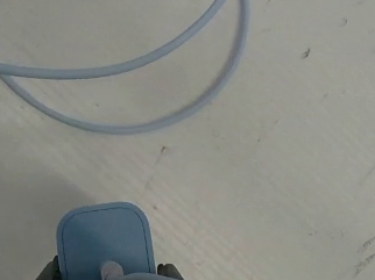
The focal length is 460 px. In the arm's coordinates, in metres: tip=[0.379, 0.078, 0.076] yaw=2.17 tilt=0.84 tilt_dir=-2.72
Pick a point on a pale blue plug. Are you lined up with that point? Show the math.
Pale blue plug: at (102, 250)
Where the gripper would land if lowered straight down: (117, 270)
Error right in the image ≈ -0.007 m
Error up in the image ≈ 0.010 m
Image right, in the arm's axes = (cos(yaw), sin(yaw)) = (cos(2.17), sin(2.17)) = (-0.564, 0.826)
Image up, in the arm's axes = (-sin(yaw), cos(yaw)) = (-0.826, -0.564)
Move = error right × image right + error up × image up = -0.007 × (-0.564, 0.826) + 0.010 × (-0.826, -0.564) = (-0.004, -0.011) m
New position = tip + move = (0.379, 0.078) + (-0.004, -0.011) = (0.375, 0.067) m
Length of the move = √((-0.004)² + (-0.011)²) = 0.012 m
Lined up (within 0.02 m)? 0.012 < 0.02, so yes
